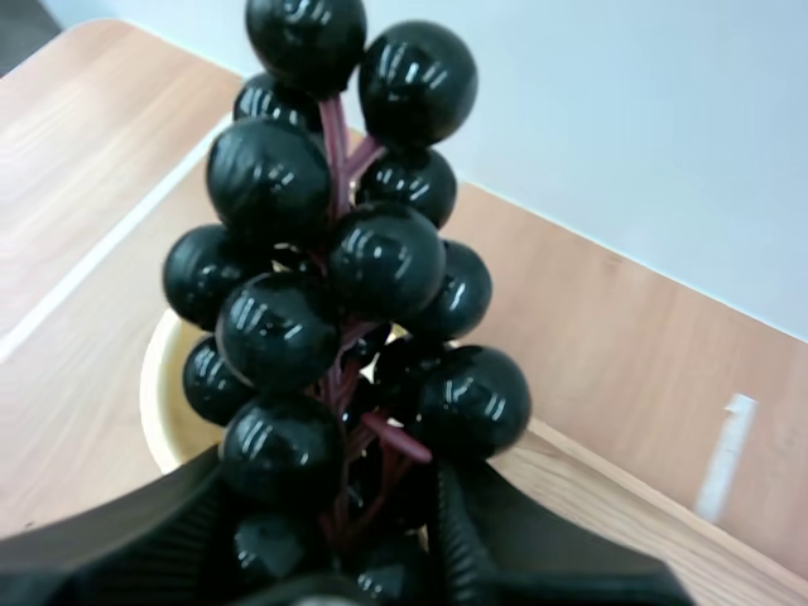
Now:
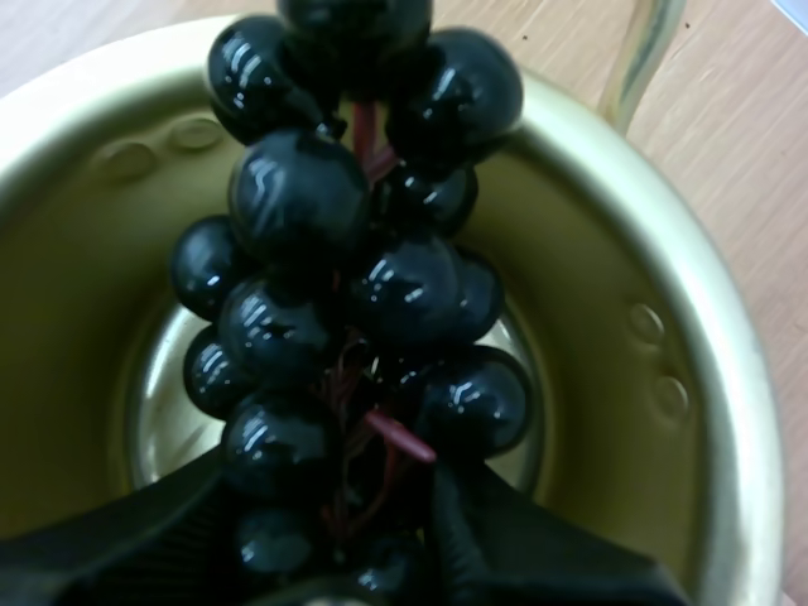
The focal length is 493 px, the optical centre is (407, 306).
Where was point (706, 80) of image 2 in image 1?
[456, 224]
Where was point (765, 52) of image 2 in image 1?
[479, 209]
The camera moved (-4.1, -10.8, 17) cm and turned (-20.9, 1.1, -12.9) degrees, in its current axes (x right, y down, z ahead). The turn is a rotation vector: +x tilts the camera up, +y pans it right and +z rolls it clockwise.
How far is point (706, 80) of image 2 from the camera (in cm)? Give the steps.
Same point in image 1: (456, 224)
Lens distortion: small
Corrected for the turn = (456, 224) rotated by (20.9, -1.1, 12.9) degrees = (494, 34)
Shift in x = 494 - 706 = -212 px
Pixels from centre = 494 - 407 = 87 px
Depth = (focal length · move right - pixels from centre · move ahead) / shift = (493 · (-4.1) - 87 · 17) / (-212) = (-2021.3 - 1479) / (-212) = -3500.3 / (-212) = 16.5 cm
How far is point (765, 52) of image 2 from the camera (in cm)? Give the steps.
Same point in image 1: (479, 209)
Lens distortion: small
Corrected for the turn = (479, 209) rotated by (20.9, -1.1, 12.9) degrees = (524, 22)
Shift in x = 524 - 765 = -241 px
Pixels from centre = 524 - 407 = 117 px
Depth = (focal length · move right - pixels from centre · move ahead) / shift = (493 · (-4.1) - 117 · 17) / (-241) = (-2021.3 - 1989) / (-241) = -4010.3 / (-241) = 16.6 cm
